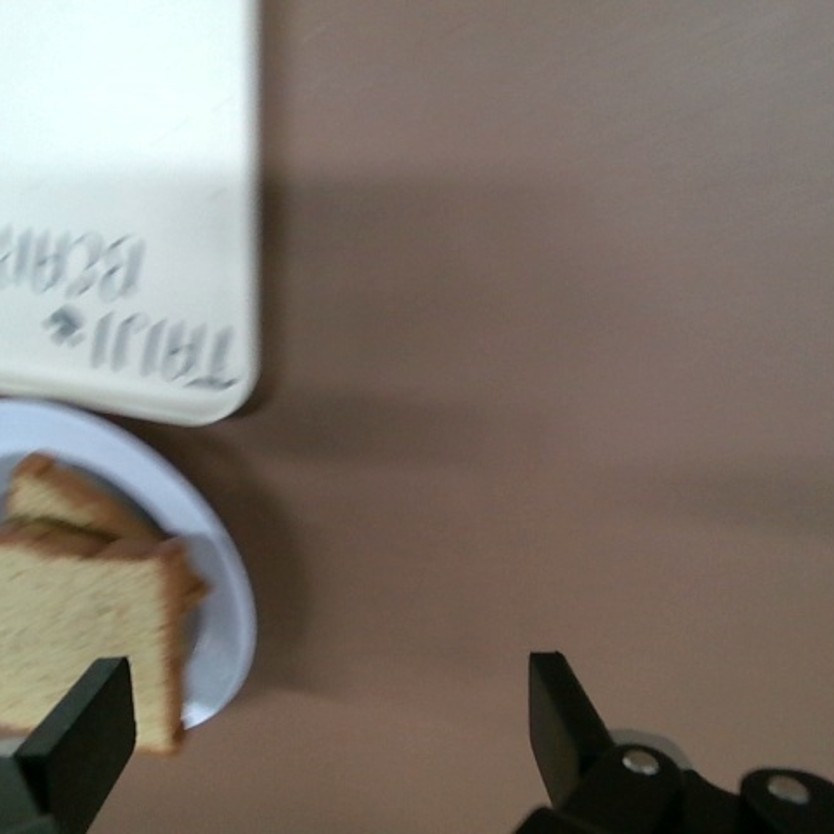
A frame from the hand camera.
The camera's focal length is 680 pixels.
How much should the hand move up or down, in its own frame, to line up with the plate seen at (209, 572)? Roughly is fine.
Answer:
down: 0.04 m
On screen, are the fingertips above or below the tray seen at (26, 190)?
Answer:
below
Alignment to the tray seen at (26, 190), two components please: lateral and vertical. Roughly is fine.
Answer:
left: 0.16 m and up: 0.15 m
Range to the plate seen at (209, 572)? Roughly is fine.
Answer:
0.34 m
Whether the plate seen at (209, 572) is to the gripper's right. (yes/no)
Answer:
no
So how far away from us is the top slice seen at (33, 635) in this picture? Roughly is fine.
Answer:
0.34 m
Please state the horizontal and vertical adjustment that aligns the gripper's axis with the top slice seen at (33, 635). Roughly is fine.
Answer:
left: 0.16 m and down: 0.07 m
